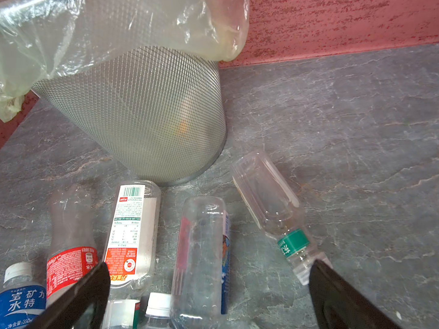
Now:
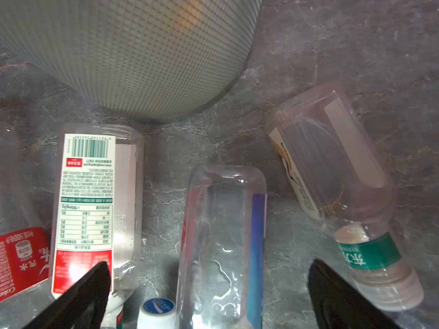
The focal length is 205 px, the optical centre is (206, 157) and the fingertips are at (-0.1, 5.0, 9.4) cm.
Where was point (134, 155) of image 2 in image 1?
[154, 203]
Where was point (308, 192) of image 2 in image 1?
[253, 212]
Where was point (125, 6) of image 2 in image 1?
[153, 125]
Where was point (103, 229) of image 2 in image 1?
[134, 235]
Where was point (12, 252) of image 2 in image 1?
[83, 257]
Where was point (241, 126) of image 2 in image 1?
[220, 182]
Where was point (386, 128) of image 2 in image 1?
[311, 174]
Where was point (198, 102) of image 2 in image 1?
[193, 169]
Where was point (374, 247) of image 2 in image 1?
[292, 237]
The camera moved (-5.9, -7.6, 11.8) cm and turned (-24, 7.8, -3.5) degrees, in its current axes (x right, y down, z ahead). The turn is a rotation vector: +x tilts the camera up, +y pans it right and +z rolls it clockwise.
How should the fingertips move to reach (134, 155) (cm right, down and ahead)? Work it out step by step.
Match in image 1: (154, 203)
Lens distortion: small, but non-square pixels can throw off triangulation
Depth by eye ≈ 17.4 cm
Right of the camera = (x - centre x) × depth / focal length = (134 - 206) × 17.4 / 205 = -6.1 cm
Down from the camera = (y - centre y) × depth / focal length = (155 - 157) × 17.4 / 205 = -0.2 cm
Offset = (right, down, depth) - fingertips = (-6.1, -0.2, 17.4) - (-0.1, 5.0, 9.4) = (-6.0, -5.2, 8.0) cm
Between the fingers? no
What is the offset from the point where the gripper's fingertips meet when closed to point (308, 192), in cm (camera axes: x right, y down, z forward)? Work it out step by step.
Match in image 1: (253, 212)
Lens distortion: small
Corrected for the turn = (253, 212) rotated by (24, -7.8, 3.5) degrees = (223, 126)
Disparity in x = 223 - 308 = -85 px
Pixels from centre = 223 - 206 = 17 px
Depth = (focal length × move right - pixels from centre × move ahead) / disparity = (205 × (-5.9) - 17 × 11.8) / (-85) = (-1209.5 - 200.6) / (-85) = -1410.1 / (-85) = 16.6 cm
Right of the camera = (x - centre x) × depth / focal length = (308 - 206) × 16.6 / 205 = 8.3 cm
Down from the camera = (y - centre y) × depth / focal length = (192 - 157) × 16.6 / 205 = 2.8 cm
Offset = (right, down, depth) - fingertips = (8.3, 2.8, 16.6) - (-0.1, 5.0, 9.4) = (8.4, -2.2, 7.2) cm
Between the fingers? no
